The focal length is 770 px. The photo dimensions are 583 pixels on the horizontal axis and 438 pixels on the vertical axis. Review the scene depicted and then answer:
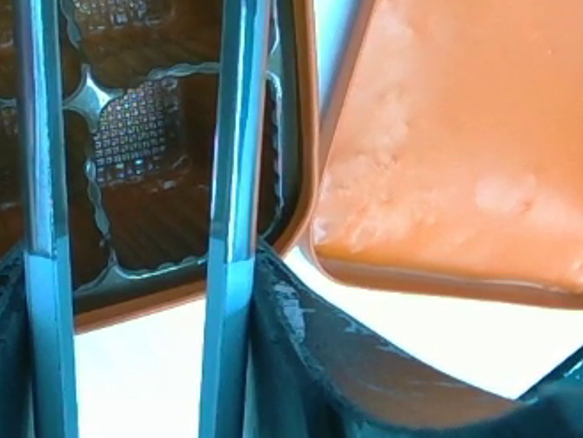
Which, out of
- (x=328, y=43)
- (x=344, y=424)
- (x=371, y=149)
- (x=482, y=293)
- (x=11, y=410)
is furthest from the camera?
(x=482, y=293)

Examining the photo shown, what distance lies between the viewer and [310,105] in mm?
171

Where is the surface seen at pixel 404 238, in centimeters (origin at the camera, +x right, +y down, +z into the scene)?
(3.8, 0.6, 28.0)

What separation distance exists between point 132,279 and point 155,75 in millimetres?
45

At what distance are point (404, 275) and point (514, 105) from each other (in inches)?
2.76

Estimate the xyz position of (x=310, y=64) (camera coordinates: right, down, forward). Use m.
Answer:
(0.004, -0.033, 0.166)

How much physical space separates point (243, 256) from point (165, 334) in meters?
0.14

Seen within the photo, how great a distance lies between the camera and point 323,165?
0.24m

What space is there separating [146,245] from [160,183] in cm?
2.0

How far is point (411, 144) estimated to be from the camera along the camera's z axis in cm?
26.4

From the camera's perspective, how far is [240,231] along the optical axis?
0.361ft

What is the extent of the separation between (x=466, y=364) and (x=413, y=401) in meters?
0.26

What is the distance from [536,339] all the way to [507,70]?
0.402ft

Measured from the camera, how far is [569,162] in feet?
1.00

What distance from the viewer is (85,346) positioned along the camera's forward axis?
23.0 centimetres

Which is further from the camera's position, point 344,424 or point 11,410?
point 11,410

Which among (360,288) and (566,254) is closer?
(360,288)

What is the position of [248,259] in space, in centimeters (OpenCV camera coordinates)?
(-0.7, 0.6, 11.3)

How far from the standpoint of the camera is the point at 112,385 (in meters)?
0.24

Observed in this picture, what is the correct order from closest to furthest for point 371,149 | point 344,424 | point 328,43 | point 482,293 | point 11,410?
point 344,424 → point 11,410 → point 328,43 → point 371,149 → point 482,293

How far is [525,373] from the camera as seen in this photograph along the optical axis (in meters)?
0.34

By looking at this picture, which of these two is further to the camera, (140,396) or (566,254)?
(566,254)

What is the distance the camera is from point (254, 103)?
0.349 feet
